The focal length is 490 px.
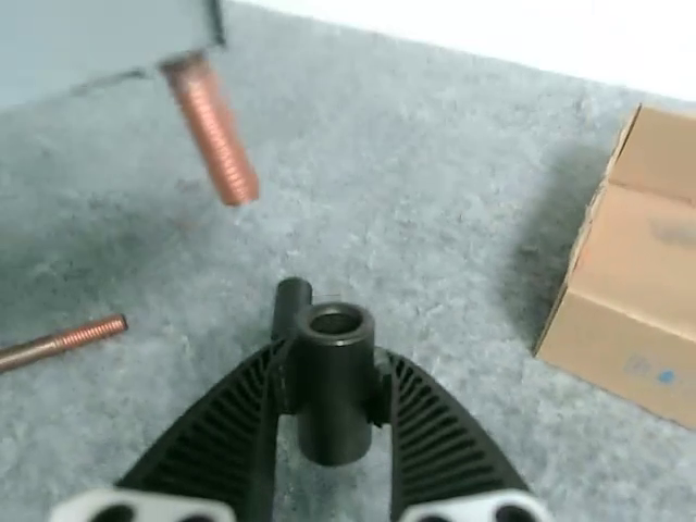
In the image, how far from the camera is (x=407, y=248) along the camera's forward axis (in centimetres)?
27.2

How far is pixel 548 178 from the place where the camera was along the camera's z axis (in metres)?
0.31

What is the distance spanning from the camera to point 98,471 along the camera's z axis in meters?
0.19

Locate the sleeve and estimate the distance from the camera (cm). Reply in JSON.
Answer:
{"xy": [332, 407], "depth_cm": 11.1}

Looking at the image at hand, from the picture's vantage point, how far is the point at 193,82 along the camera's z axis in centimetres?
9.2

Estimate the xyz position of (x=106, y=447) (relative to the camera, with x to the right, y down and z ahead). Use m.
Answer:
(-0.103, 0.075, 0.199)

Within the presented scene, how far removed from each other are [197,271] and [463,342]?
14.3 cm

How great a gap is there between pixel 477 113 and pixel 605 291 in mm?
175

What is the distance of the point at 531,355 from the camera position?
0.740 ft

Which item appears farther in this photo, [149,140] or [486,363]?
[149,140]

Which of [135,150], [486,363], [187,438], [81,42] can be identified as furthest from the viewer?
[135,150]

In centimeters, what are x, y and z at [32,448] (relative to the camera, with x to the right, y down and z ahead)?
(-13.4, 7.6, 19.9)

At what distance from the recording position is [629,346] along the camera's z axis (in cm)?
19.0

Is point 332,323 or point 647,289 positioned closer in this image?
point 332,323

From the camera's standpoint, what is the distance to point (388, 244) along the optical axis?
0.27m

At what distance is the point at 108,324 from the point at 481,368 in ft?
0.57

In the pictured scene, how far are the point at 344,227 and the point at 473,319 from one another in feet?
0.30

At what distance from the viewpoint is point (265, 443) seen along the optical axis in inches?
3.74
